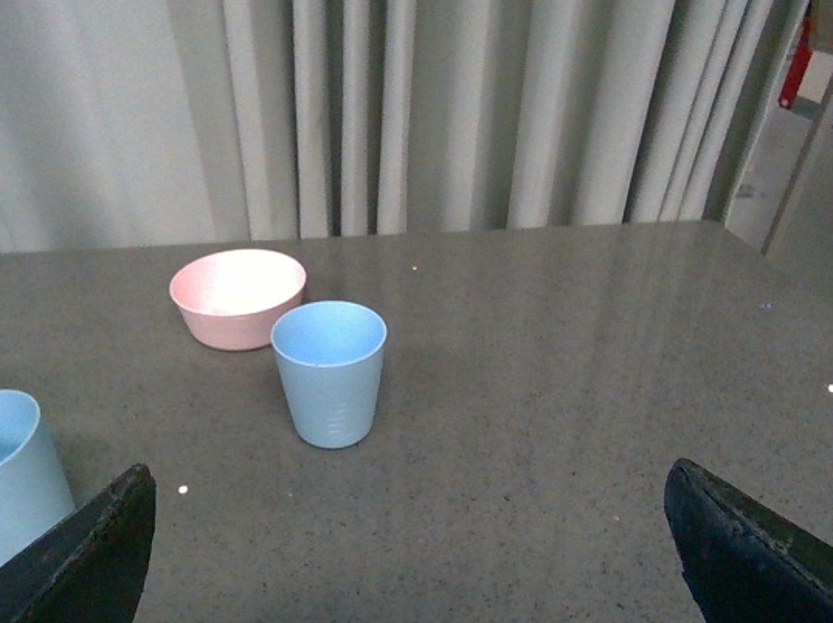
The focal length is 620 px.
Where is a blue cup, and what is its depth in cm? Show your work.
Pixel: (328, 344)
Endpoints: (312, 444), (334, 302)
Apparent span = √((334 - 312)² + (444 - 302)²) = 144 px
Actual span ≈ 10.1 cm
Depth = focal length × actual span / apparent span = 620 × 10.1 / 144 = 43.5 cm
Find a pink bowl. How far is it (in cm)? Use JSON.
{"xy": [230, 295], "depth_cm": 59.4}
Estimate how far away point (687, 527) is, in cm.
9.4
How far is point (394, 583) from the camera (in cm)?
34.2
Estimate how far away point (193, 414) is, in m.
0.464
